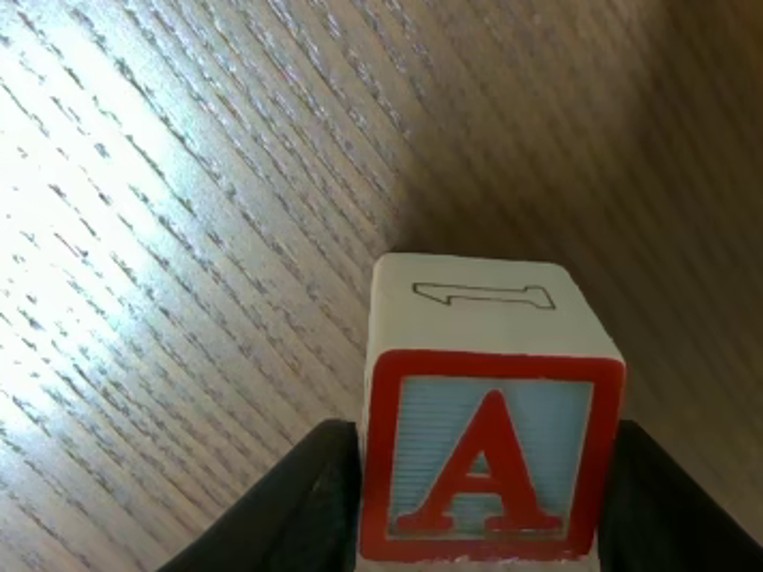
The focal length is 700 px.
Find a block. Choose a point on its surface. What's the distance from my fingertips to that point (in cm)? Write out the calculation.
Where the fingertips would meet: at (466, 455), depth ≈ 9.5 cm
Block: at (494, 386), depth ≈ 8.2 cm
Forward = object depth - fingertip depth = 8.2 - 9.5 = -1.3 cm
Right of the fingertips ≈ 0.3 cm
Down from the fingertips ≈ -1.3 cm
Straight-line distance = √(forward² + right² + down²) = √((-1.3)² + 0.3² + (-1.3)²) = 1.9 cm
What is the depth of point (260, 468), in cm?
11.4
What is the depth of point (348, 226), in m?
0.104
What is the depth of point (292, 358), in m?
0.109
